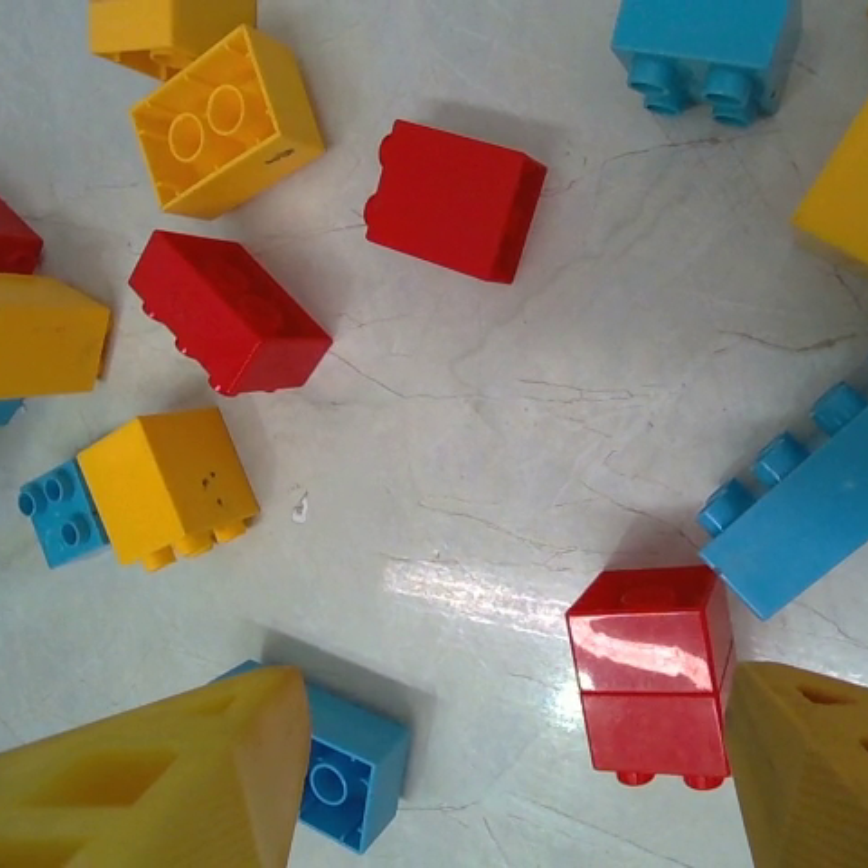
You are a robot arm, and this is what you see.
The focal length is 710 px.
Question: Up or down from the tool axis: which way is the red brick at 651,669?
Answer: Down

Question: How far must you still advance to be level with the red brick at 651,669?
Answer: Approximately 0.049 m

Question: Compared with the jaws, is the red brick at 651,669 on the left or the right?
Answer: Right

